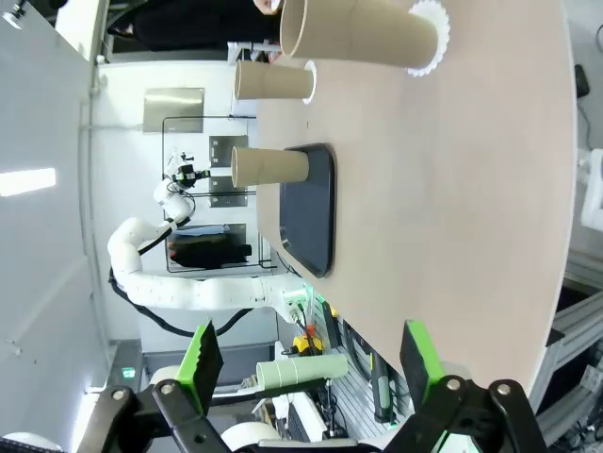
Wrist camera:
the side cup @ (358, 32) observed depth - 0.28 m
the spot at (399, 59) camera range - 0.32 m
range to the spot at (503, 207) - 0.27 m
